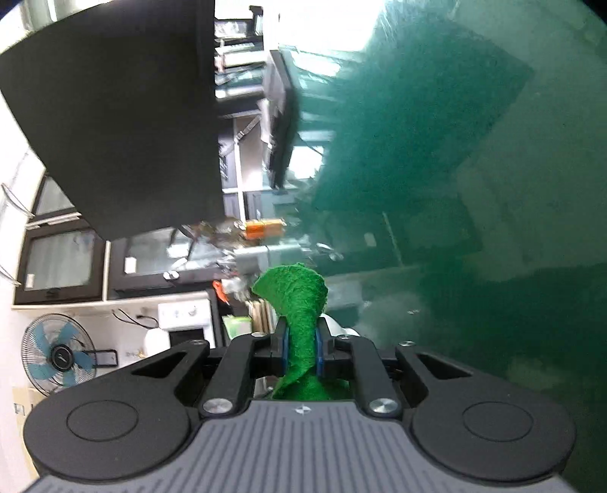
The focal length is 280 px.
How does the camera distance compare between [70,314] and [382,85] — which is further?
[70,314]

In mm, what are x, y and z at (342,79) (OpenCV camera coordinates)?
(35, -140, 188)

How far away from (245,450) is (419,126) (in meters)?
0.143

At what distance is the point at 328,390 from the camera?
9.3 cm

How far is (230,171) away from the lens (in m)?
1.710

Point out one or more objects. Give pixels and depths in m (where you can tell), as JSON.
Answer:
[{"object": "monitor", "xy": [114, 114], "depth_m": 0.304}, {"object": "cloth", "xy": [300, 303], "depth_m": 0.126}, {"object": "fan", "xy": [57, 357]}]

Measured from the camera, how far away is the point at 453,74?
87 mm

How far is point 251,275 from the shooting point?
78.1cm

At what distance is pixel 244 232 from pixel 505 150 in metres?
0.775

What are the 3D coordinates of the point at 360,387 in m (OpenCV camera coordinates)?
(0.016, 0.032, 0.064)

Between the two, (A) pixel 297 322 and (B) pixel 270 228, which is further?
(B) pixel 270 228

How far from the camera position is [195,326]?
1110 millimetres

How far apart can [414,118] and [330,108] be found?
0.399 feet

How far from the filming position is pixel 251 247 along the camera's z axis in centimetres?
83.2

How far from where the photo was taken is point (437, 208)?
0.118 metres

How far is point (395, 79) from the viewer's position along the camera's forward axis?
12.7cm

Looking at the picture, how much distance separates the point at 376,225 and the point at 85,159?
462 millimetres
